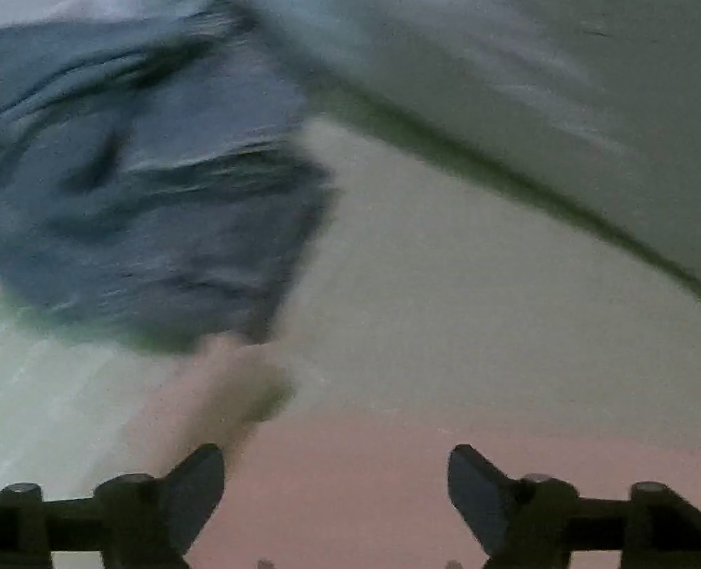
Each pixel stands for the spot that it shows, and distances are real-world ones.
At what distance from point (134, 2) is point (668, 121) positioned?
573 mm

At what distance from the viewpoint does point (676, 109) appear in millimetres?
268

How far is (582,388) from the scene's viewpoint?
0.271 meters

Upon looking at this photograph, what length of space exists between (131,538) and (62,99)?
1.062 feet

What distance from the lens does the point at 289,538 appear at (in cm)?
20.6

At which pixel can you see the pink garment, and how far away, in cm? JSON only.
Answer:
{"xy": [406, 493], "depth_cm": 22.5}

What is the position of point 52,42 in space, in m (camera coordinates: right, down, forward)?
(-0.224, -0.192, 0.316)

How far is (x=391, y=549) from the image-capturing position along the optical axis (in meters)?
0.206

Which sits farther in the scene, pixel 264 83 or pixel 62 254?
pixel 264 83

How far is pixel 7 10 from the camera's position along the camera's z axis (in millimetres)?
421

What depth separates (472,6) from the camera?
0.306m

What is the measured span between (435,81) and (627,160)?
0.515ft

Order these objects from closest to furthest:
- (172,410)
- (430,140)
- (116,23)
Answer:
(172,410)
(116,23)
(430,140)

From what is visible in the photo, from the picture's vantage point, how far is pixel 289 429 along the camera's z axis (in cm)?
24.3

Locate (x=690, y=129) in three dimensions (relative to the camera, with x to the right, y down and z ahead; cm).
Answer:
(21.9, -10.5, 27.1)

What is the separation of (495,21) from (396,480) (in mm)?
290

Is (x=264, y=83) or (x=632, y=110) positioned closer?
(x=632, y=110)

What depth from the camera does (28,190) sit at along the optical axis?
26.3 centimetres
